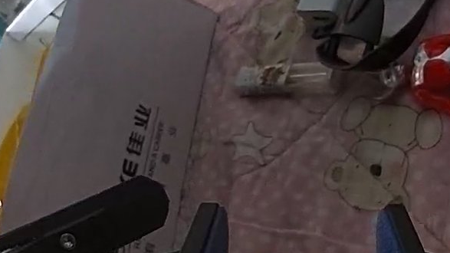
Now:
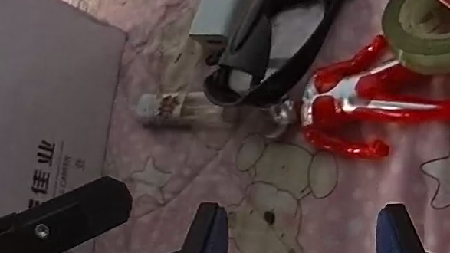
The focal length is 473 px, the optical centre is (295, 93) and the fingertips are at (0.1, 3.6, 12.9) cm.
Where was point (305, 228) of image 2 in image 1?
[412, 176]
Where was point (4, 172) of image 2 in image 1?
[97, 134]
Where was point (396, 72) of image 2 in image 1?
out of view
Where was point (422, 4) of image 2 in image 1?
out of view
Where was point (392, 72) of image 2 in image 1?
out of view
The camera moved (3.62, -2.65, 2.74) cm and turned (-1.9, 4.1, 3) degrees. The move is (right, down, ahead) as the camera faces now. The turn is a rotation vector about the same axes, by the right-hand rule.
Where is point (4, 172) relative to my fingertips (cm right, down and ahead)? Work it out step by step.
Same point in image 1: (97, 134)
Lens distortion: too large to triangulate
Depth by eye: about 24.5 cm
Right of the camera: about -17.7 cm
Down from the camera: about 4.8 cm
From the fingertips = (right, down, depth) - fingertips = (-17.7, 4.8, 24.5) - (0.1, 3.6, 12.9) = (-17.8, 1.2, 11.6) cm
If I closed now, would that point be between the fingertips? no
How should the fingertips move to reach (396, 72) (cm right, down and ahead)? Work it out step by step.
Same point in image 1: out of view, so can't triangulate
Depth by eye: about 17.4 cm
Right of the camera = (x - centre x) * depth / focal length = (396 - 295) * 17.4 / 473 = 3.7 cm
Down from the camera = (y - centre y) * depth / focal length = (72 - 93) * 17.4 / 473 = -0.8 cm
From the fingertips = (right, down, depth) - fingertips = (3.7, -0.8, 17.4) - (0.1, 3.6, 12.9) = (3.6, -4.4, 4.5) cm
If I closed now, would that point be between the fingertips? no
